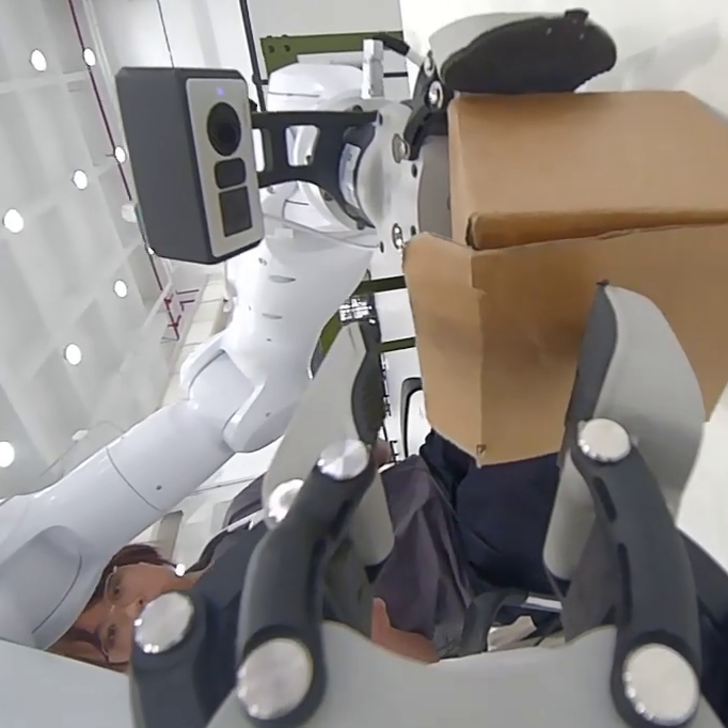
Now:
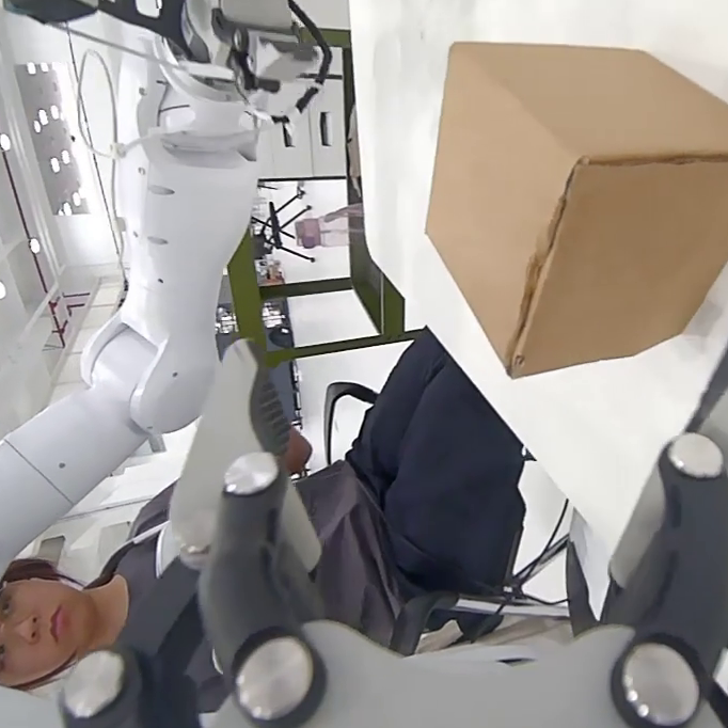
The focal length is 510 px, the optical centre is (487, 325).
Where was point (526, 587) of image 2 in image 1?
hidden
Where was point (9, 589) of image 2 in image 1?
[118, 573]
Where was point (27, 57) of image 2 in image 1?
hidden
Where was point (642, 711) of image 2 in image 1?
on the gripper
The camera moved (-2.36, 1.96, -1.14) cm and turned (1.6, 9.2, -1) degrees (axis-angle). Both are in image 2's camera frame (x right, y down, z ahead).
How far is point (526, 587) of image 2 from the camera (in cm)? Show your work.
In image 1: hidden, so can't triangulate
Estimated depth ≈ 92.2 cm
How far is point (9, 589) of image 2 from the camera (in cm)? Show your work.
In image 1: (118, 573)
Lens distortion: too large to triangulate
Estimated depth ≈ 63.3 cm
